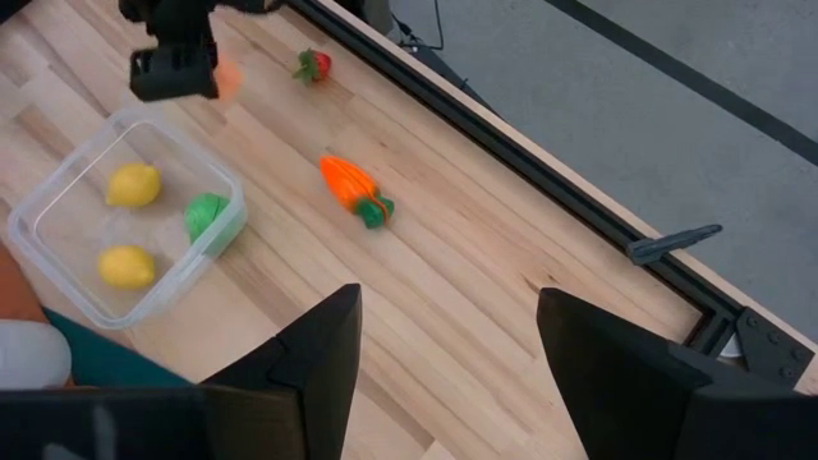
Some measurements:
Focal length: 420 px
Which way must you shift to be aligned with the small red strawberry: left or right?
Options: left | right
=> left
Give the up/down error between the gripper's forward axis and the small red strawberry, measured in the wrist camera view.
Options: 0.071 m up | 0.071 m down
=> 0.071 m up
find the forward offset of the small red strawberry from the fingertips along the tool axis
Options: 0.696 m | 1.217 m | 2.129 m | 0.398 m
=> 0.398 m
